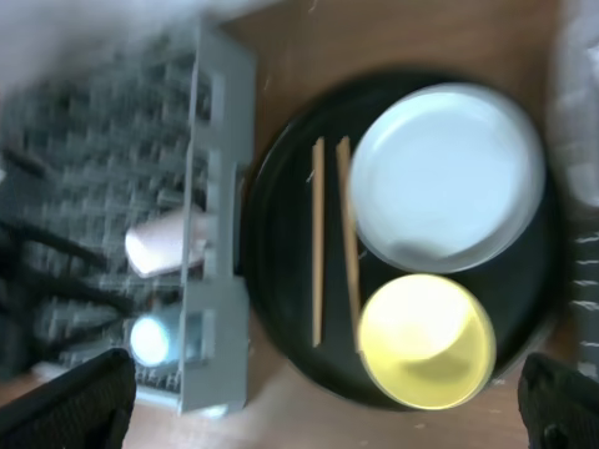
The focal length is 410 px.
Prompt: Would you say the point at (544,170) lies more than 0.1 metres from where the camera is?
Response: yes

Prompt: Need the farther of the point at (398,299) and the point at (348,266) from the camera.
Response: the point at (348,266)

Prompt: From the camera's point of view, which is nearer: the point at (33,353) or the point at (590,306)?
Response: the point at (33,353)

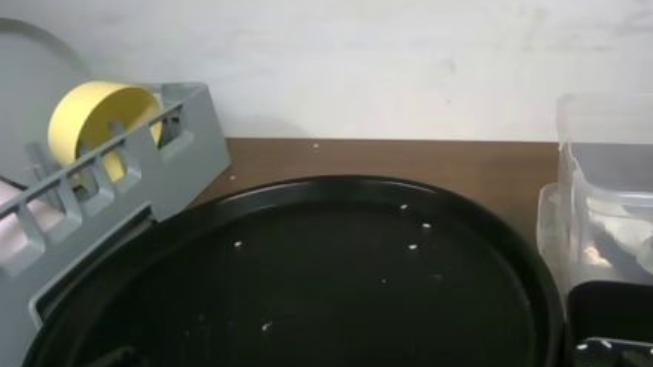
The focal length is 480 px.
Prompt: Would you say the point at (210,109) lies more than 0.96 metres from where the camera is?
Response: no

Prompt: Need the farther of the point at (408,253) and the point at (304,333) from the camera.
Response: the point at (408,253)

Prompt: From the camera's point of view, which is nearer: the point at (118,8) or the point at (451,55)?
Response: the point at (451,55)

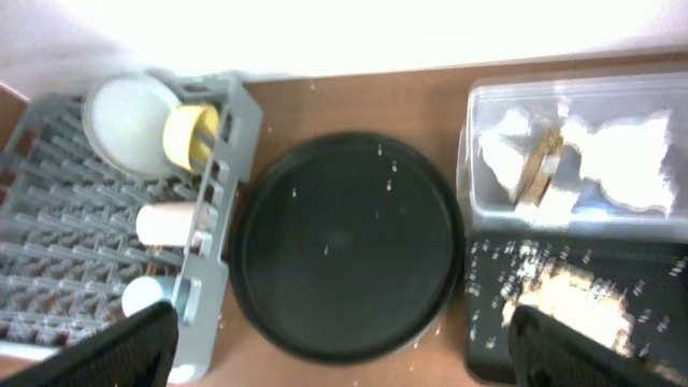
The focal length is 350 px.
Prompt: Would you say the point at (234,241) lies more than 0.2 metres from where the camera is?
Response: yes

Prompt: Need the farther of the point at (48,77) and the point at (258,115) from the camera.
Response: the point at (48,77)

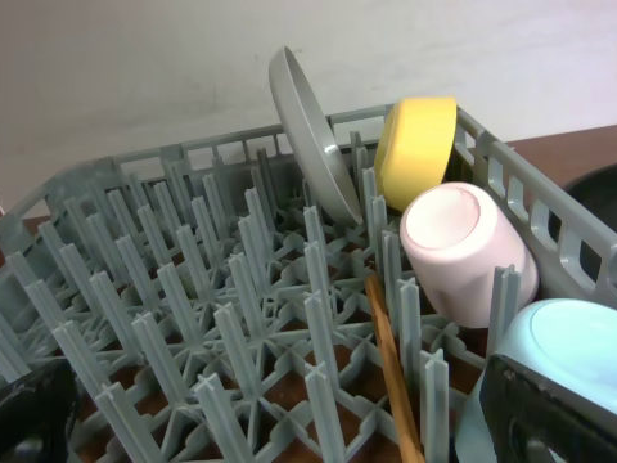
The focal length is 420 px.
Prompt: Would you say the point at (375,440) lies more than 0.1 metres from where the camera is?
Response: yes

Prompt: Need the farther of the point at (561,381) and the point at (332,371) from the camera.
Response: the point at (332,371)

